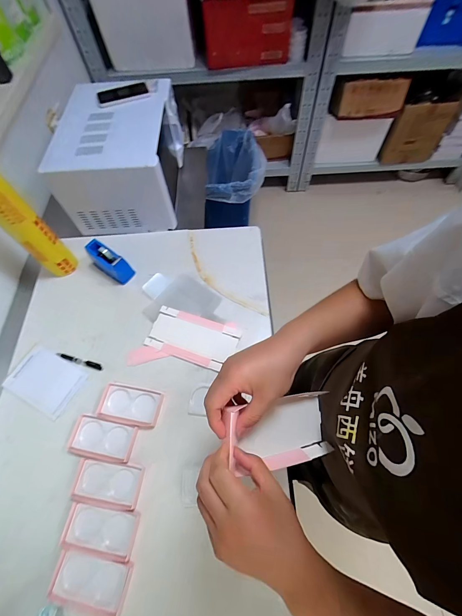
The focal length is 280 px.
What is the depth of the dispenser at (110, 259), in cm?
85.2
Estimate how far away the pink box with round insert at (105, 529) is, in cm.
58.8
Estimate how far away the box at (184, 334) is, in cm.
76.2
